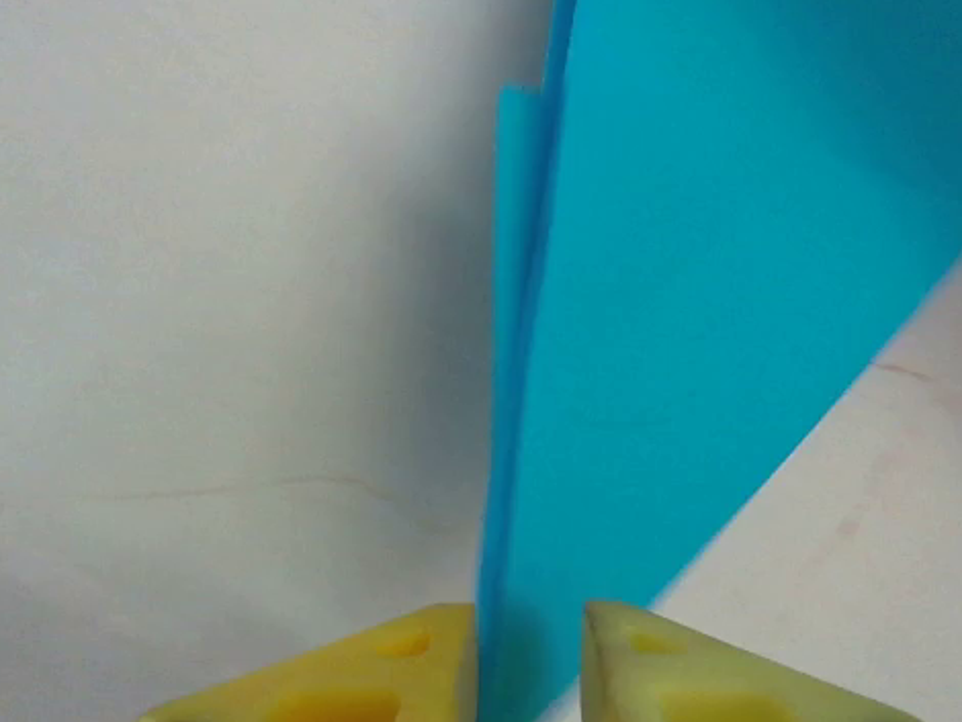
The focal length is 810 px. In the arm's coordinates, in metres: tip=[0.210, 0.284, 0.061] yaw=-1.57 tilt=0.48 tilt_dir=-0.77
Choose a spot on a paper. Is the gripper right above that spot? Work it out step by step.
Paper: at (750, 234)
Going straight down, the gripper lands at: (435, 517)
Gap right in the picture ≈ 0.060 m
Gap up in the picture ≈ 0.049 m
Picture right, in the arm's axes = (cos(yaw), sin(yaw)) = (cos(-1.57), sin(-1.57)) = (0.001, -1.000)
Picture up, in the arm's axes = (-sin(yaw), cos(yaw)) = (1.000, 0.001)
Move = gap right · picture right + gap up · picture up = 0.060 · (0.001, -1.000) + 0.049 · (1.000, 0.001) = (0.049, -0.060) m
Target = tip + move = (0.210, 0.284) + (0.049, -0.060) = (0.259, 0.224) m
Length of the move = √(0.049² + (-0.060)²) = 0.077 m
Lined up (within 0.02 m)? 0.077 ≥ 0.02, so no
